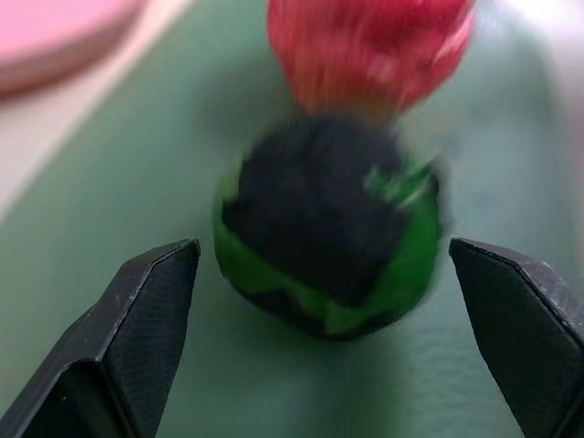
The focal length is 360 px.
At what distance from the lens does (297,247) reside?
76 millimetres

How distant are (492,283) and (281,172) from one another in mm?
53

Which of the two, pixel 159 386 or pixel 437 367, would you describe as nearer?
pixel 159 386

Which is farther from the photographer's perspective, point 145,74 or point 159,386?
point 145,74

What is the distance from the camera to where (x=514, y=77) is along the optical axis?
0.586ft

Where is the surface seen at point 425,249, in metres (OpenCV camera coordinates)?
(0.031, 0.007, 0.083)

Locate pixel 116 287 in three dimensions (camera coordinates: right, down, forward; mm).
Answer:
(-34, 13, 68)

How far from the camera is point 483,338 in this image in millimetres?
84

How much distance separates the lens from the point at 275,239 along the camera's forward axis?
0.251 feet

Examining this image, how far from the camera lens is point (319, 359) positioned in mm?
102

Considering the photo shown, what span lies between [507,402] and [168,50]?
199 millimetres

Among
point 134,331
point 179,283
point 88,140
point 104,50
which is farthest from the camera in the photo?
point 104,50

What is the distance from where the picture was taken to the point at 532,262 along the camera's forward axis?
7.3 cm

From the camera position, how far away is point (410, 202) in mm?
79

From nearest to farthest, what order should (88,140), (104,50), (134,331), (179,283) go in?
(134,331) < (179,283) < (88,140) < (104,50)

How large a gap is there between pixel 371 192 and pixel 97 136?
127 mm

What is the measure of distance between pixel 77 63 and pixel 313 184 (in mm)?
166

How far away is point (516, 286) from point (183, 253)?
0.075m

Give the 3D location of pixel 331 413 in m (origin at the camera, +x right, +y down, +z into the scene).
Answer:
(0.011, 0.052, 0.096)

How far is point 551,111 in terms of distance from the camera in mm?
167

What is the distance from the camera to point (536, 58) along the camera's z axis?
0.620 ft

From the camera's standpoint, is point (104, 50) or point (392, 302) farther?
point (104, 50)

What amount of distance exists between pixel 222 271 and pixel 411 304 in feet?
0.154
